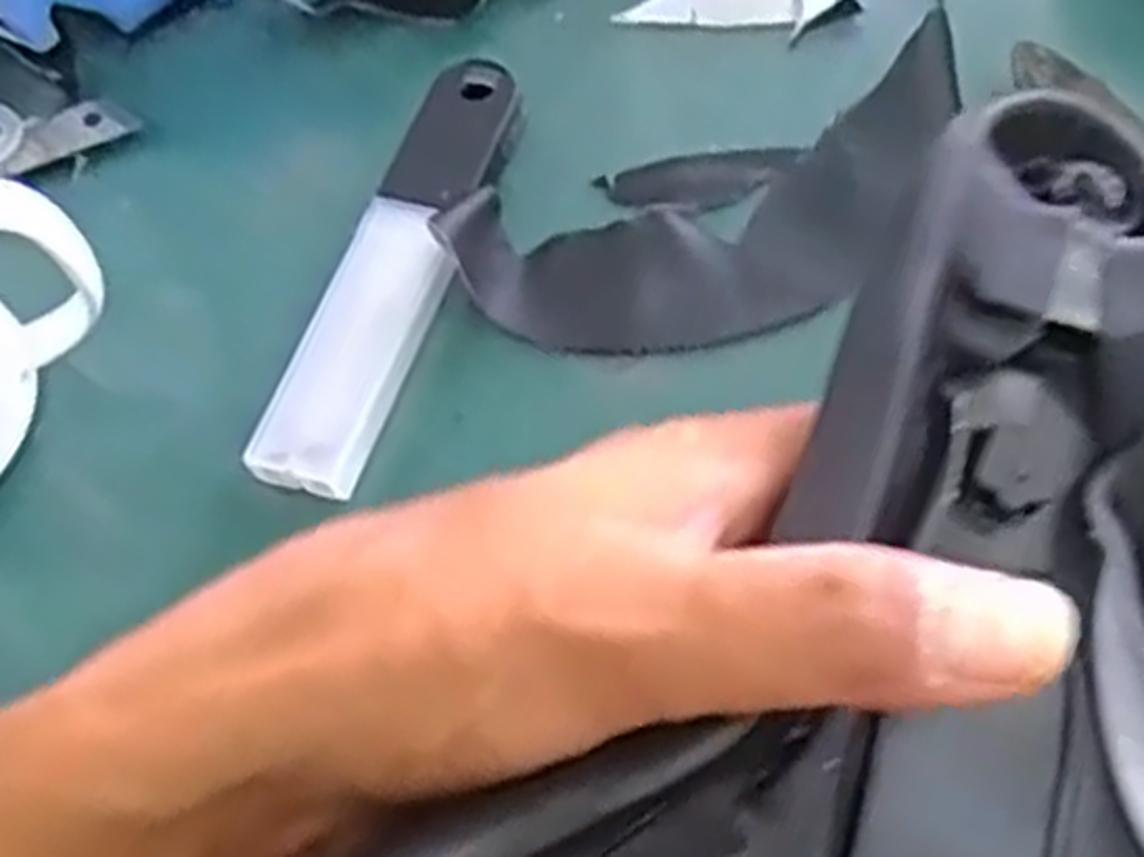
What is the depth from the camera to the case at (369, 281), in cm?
35.6
